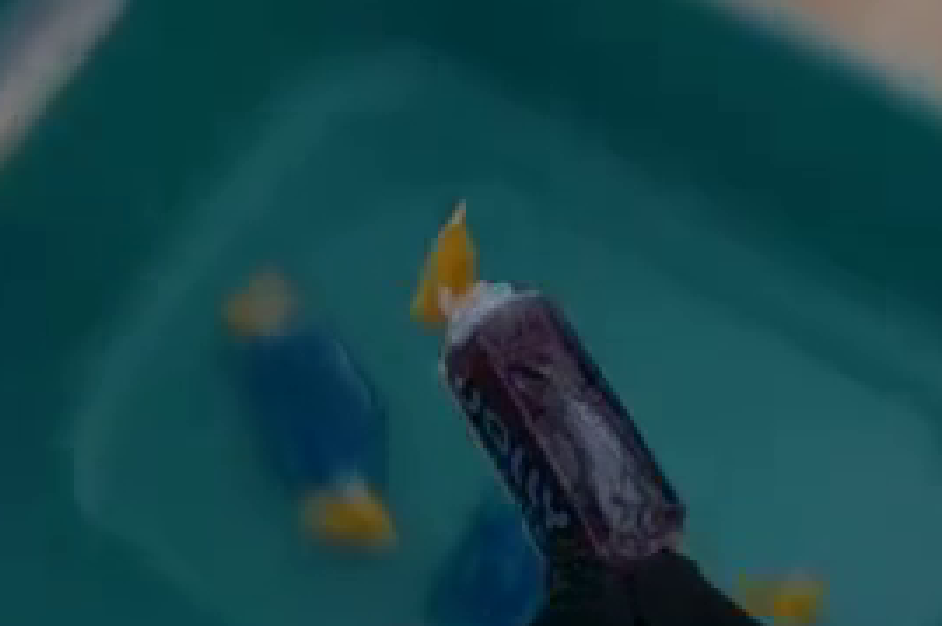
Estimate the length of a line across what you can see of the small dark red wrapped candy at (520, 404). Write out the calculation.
Real size ≈ 1.4 cm
Edge pixels: (475, 431), (592, 362)
Size in the image = √((592 − 475)² + (431 − 362)²) = 136 px
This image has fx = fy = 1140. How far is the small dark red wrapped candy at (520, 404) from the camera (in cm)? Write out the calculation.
Depth = focal length × real size ÷ size in the image = 1140 × 1.4 ÷ 136 = 11.7 cm
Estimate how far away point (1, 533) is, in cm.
17.4
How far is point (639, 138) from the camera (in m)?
0.215
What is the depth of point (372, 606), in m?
0.202
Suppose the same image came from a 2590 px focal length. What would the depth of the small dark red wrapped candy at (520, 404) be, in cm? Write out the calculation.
Depth = focal length × real size ÷ size in the image = 2590 × 1.4 ÷ 136 = 26.7 cm
